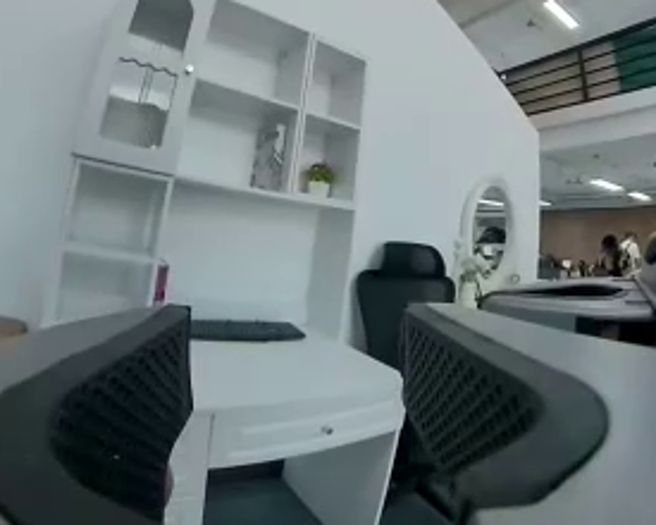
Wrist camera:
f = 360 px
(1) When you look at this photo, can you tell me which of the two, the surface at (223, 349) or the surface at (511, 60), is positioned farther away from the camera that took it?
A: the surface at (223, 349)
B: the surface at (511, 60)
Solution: B
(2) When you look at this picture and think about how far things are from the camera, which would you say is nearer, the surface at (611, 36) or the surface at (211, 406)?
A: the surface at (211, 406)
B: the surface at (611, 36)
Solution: A
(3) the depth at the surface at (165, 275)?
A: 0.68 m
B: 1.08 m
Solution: B
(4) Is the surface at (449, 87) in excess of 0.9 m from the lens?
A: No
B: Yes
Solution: B
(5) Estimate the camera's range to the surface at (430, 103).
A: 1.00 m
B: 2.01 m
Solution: B
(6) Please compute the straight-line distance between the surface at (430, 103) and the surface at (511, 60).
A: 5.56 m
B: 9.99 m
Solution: A
